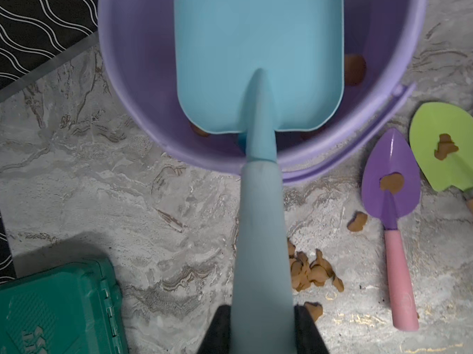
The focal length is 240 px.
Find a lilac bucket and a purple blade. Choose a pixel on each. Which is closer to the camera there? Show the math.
Lilac bucket: pixel (383, 15), depth ≈ 16.0 cm
Purple blade: pixel (392, 158), depth ≈ 28.5 cm
Depths: 16.0 < 28.5
Closer: lilac bucket
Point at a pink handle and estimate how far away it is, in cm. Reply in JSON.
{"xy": [402, 298], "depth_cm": 26.0}
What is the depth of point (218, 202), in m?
0.33
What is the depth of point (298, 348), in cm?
6.9
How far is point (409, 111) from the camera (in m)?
0.29
